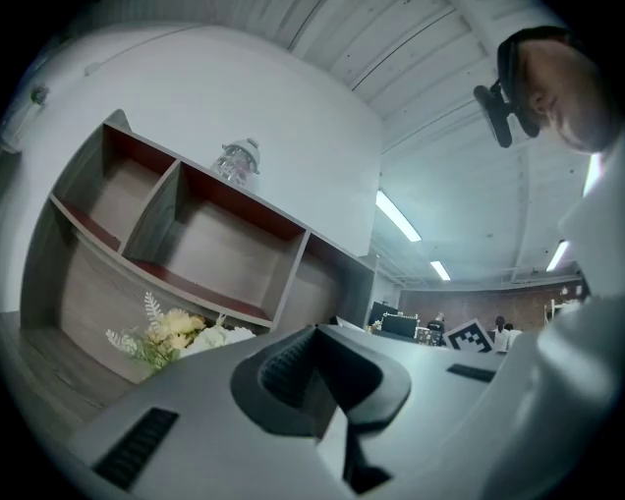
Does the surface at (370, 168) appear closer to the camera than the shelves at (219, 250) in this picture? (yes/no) no
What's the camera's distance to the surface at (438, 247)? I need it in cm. 254.2 centimetres
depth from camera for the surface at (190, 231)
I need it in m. 0.305 metres
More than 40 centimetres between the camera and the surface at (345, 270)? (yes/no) yes
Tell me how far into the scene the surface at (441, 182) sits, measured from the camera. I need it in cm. 144.3 centimetres
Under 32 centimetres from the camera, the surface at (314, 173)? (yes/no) no
